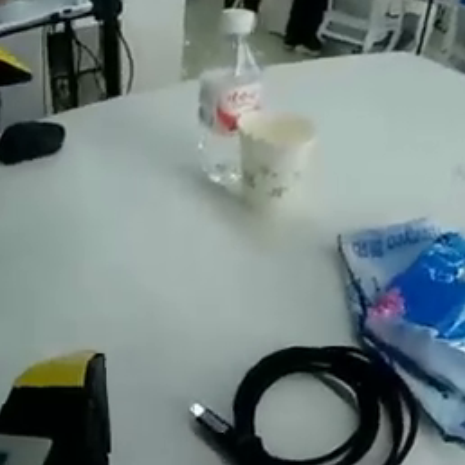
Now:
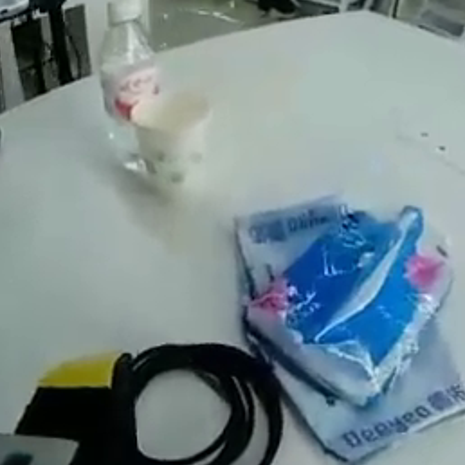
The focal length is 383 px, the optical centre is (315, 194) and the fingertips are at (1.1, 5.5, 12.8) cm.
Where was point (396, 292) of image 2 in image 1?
out of view
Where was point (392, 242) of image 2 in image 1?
out of view
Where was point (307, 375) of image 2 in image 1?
[424, 373]
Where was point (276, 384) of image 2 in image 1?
[398, 381]
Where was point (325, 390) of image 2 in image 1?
[440, 385]
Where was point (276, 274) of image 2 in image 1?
[381, 286]
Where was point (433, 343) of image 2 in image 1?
out of view
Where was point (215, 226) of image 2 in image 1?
[313, 241]
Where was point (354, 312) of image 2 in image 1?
out of view
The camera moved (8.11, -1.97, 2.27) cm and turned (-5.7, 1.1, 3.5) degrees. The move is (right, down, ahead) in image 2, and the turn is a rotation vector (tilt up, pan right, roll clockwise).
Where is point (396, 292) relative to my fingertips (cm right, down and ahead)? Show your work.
In image 1: out of view, so can't triangulate
Estimated depth: about 25.3 cm
Right of the camera: about 5.5 cm
Down from the camera: about 6.7 cm
Offset = (right, down, depth) - fingertips = (5.5, 6.7, 25.3) - (1.1, 5.5, 12.8) = (4.4, 1.2, 12.5) cm
Would the fingertips close on that exact spot? no
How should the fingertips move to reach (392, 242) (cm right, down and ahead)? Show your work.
In image 1: out of view, so can't triangulate
Estimated depth: about 25.3 cm
Right of the camera = (x - centre x) * depth / focal length = (392 - 315) * 25.3 / 383 = 5.1 cm
Down from the camera = (y - centre y) * depth / focal length = (242 - 194) * 25.3 / 383 = 3.2 cm
Offset = (right, down, depth) - fingertips = (5.1, 3.2, 25.3) - (1.1, 5.5, 12.8) = (4.0, -2.3, 12.5) cm
Would the fingertips close on that exact spot? no
